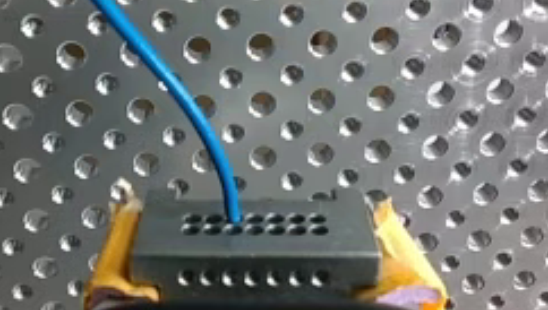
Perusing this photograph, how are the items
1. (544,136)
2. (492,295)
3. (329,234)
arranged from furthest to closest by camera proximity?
1. (492,295)
2. (544,136)
3. (329,234)

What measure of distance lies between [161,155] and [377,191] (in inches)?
3.10

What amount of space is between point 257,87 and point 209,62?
1.8 cm

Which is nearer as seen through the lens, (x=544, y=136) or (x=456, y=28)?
(x=456, y=28)

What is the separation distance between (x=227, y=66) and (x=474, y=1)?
8.2 centimetres

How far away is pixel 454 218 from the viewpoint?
0.260m

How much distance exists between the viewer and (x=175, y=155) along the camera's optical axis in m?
0.232

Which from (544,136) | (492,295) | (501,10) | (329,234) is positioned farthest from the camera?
(492,295)

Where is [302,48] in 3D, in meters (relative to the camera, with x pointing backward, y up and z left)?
(-0.219, 0.034, -0.009)

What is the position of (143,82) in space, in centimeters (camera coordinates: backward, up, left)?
(-21.9, 2.4, 4.2)

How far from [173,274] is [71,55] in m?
0.128

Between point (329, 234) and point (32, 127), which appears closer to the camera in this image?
point (329, 234)

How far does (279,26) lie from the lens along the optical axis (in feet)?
0.704

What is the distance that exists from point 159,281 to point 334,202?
0.035 m

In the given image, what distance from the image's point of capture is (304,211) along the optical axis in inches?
4.85

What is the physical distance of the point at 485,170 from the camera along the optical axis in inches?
9.77

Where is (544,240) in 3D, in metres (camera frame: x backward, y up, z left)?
(-0.265, -0.032, -0.102)

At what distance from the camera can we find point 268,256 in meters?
0.112

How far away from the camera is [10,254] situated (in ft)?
0.798

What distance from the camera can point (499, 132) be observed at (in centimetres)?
24.2

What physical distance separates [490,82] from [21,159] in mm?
160

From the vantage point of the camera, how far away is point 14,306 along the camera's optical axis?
0.254 metres

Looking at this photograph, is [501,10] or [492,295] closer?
[501,10]
